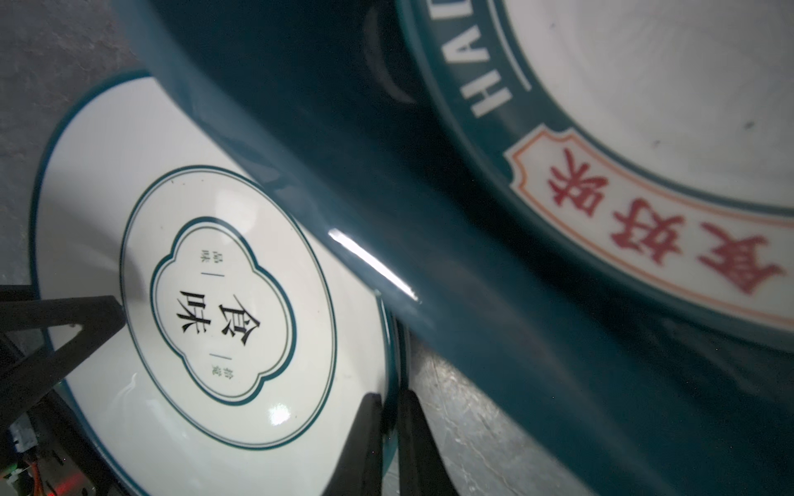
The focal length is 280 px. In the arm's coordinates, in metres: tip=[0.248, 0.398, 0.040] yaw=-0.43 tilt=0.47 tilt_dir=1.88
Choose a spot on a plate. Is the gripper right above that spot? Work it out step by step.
Plate: at (216, 398)
Where the gripper would land: (403, 365)
Gap right in the picture: about -0.092 m
Gap up in the picture: about -0.026 m
Picture right, in the arm's axes = (cos(yaw), sin(yaw)) = (cos(-0.43), sin(-0.43)) = (0.909, -0.417)
Picture up, in the arm's axes = (-sin(yaw), cos(yaw)) = (0.417, 0.909)
Move = gap right * picture right + gap up * picture up = -0.092 * (0.909, -0.417) + (-0.026) * (0.417, 0.909) = (-0.094, 0.015) m
Target = tip + move = (0.248, 0.398) + (-0.094, 0.015) = (0.154, 0.413) m
Length of the move = sqrt((-0.094)^2 + 0.015^2) = 0.095 m
Lined up (within 0.02 m)? 0.095 >= 0.02, so no
